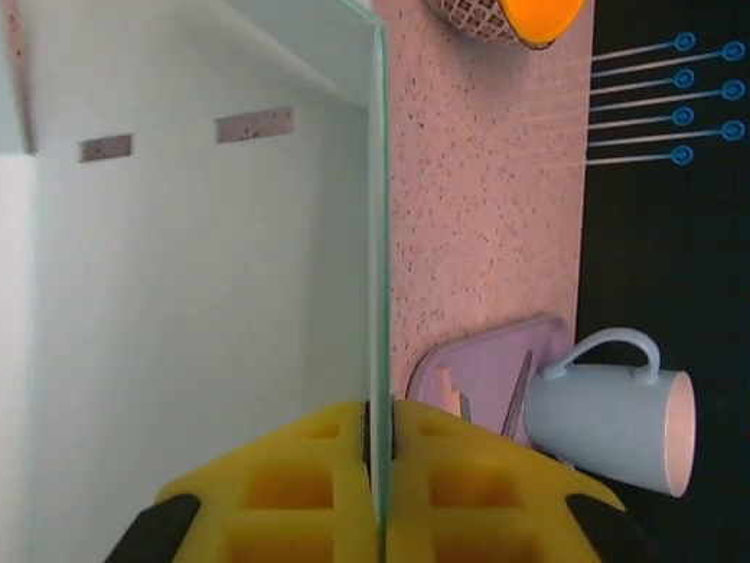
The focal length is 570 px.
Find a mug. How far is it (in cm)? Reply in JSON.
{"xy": [619, 422], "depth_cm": 37.9}
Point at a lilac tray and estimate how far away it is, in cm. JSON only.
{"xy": [483, 361], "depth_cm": 38.6}
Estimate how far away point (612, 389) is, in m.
0.392
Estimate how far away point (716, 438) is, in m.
0.441
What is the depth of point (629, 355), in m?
0.446
